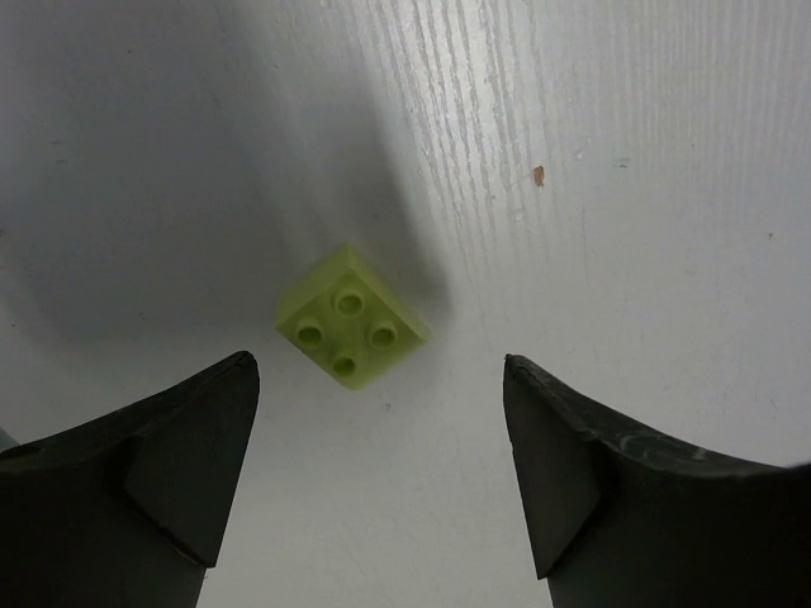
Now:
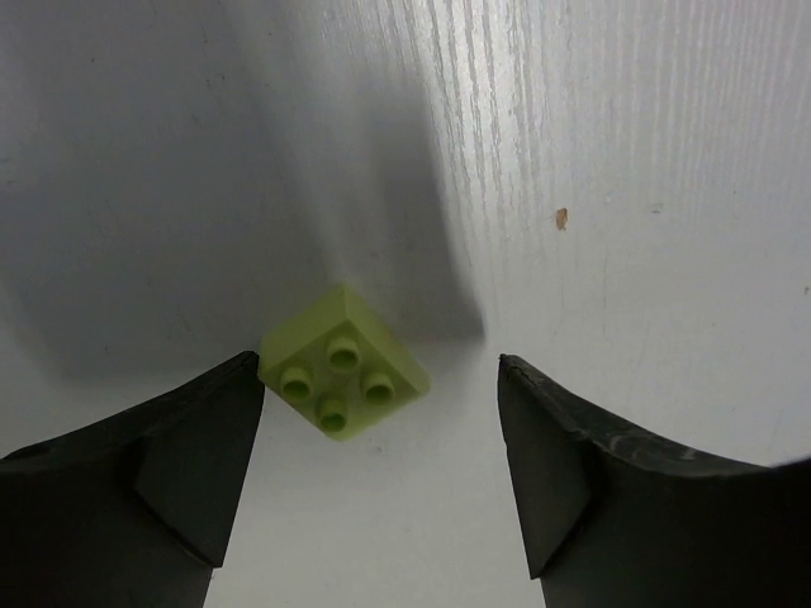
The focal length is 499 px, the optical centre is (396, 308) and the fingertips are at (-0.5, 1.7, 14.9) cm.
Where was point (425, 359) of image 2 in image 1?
[423, 313]
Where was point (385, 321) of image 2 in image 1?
[385, 275]
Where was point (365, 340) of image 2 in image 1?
[368, 288]
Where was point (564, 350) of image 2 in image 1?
[552, 301]
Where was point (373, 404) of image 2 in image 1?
[379, 347]
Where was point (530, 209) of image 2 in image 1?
[510, 168]
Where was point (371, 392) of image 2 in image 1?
[377, 335]
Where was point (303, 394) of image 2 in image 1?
[316, 340]
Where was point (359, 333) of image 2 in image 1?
[362, 282]
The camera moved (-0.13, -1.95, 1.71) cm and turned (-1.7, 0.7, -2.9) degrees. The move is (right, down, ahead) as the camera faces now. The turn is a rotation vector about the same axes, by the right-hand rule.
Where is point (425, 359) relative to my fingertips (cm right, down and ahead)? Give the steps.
Match in image 1: (423, 313)
Lens distortion: small
Without the rotation = (423, 313) rotated by (1.7, -0.7, 2.9) degrees = (417, 299)
Parallax in y = 299 - 359 = -60 px
Pixels from centre = 299 - 308 = -9 px
Depth = (focal length × move down - pixels from centre × move ahead) / parallax = (499 × (-1.95) - (-9) × 1.71) / (-60) = (-973.05 - (-15.39)) / (-60) = -957.66 / (-60) = 16.0 cm
Right of the camera = (x - centre x) × depth / focal length = (425 - 396) × 16.0 / 499 = 0.9 cm
Down from the camera = (y - centre y) × depth / focal length = (359 - 308) × 16.0 / 499 = 1.6 cm
Offset = (right, down, depth) - fingertips = (0.9, 1.6, 16.0) - (-0.5, 1.7, 14.9) = (1.4, -0.1, 1.1) cm
Between the fingers? maybe
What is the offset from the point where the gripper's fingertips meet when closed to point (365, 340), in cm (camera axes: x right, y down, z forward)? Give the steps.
Match in image 1: (368, 288)
Lens distortion: small
Without the rotation = (368, 288) rotated by (1.7, -0.7, 2.9) degrees = (363, 272)
Parallax in y = 272 - 340 = -68 px
Pixels from centre = 272 - 308 = -36 px
Depth = (focal length × move down - pixels from centre × move ahead) / parallax = (499 × (-1.95) - (-36) × 1.71) / (-68) = (-973.05 - (-61.56)) / (-68) = -911.49 / (-68) = 13.4 cm
Right of the camera = (x - centre x) × depth / focal length = (365 - 396) × 13.4 / 499 = -0.8 cm
Down from the camera = (y - centre y) × depth / focal length = (340 - 308) × 13.4 / 499 = 0.9 cm
Offset = (right, down, depth) - fingertips = (-0.8, 0.9, 13.4) - (-0.5, 1.7, 14.9) = (-0.3, -0.8, -1.5) cm
Between the fingers? maybe
